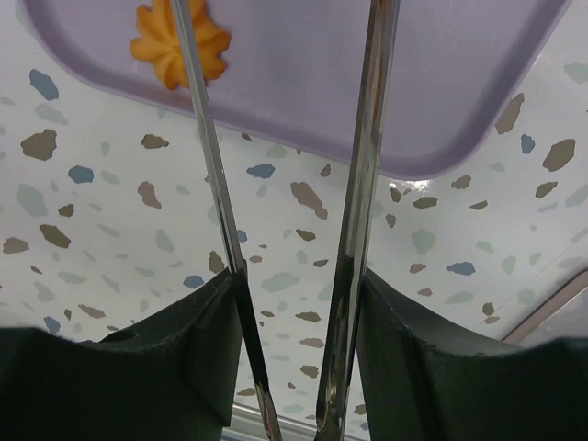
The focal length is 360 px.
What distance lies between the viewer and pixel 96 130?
198 millimetres

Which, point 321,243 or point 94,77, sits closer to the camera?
point 94,77

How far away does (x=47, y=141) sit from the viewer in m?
0.203

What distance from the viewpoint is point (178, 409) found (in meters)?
0.066

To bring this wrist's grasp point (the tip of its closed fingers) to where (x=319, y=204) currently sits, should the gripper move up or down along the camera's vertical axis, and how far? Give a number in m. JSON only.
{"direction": "up", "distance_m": 0.031}

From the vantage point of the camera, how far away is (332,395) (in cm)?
12.7

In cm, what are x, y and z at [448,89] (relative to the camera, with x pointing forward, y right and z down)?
(17.6, 7.2, -6.7)

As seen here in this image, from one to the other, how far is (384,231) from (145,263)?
165mm

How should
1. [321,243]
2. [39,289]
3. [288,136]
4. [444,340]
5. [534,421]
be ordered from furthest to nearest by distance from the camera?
[39,289], [321,243], [288,136], [444,340], [534,421]

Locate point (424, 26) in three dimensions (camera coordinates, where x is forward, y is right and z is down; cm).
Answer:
(16.2, 5.5, -9.0)

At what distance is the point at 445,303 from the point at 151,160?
0.220 meters

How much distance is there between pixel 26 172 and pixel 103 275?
8.5cm

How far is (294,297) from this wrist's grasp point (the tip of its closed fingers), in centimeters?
12.0

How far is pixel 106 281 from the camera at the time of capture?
0.865 ft

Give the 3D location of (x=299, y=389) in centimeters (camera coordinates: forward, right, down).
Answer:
(33.1, -0.1, 15.0)

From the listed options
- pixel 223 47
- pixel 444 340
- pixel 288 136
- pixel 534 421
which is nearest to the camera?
pixel 534 421

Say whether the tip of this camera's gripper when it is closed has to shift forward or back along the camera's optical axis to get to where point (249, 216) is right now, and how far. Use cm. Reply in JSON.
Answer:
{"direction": "forward", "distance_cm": 7.7}

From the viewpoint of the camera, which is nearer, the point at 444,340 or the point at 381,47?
the point at 444,340

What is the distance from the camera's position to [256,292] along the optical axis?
263 millimetres

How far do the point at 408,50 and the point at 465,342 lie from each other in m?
0.145

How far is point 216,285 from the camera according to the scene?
0.372 ft

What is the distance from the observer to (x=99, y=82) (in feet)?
0.577

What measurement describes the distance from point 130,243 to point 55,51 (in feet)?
0.394

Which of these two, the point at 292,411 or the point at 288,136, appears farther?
the point at 292,411

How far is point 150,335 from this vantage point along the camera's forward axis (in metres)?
0.073

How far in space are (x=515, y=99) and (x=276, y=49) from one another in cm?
12.2

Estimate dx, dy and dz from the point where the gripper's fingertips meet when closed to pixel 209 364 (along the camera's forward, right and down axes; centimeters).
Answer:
(-6.3, -2.1, 1.5)
